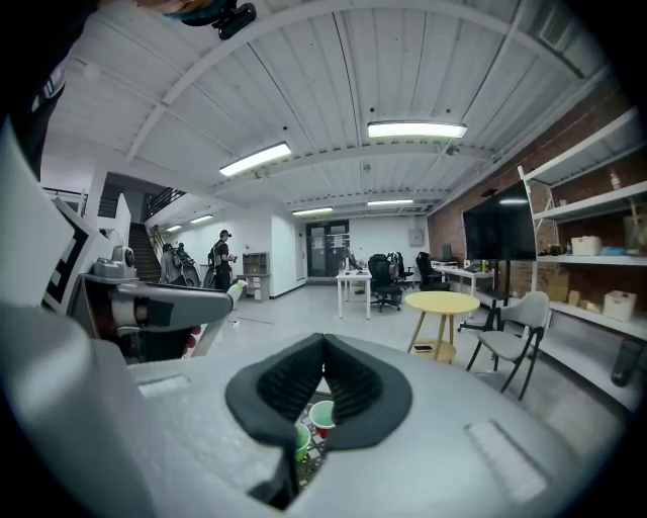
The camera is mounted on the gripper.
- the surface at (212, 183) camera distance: 9.3 ft.
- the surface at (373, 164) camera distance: 8.9 ft.
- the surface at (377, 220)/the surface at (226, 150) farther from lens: The surface at (377, 220).
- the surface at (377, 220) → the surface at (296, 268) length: 10.9 ft.
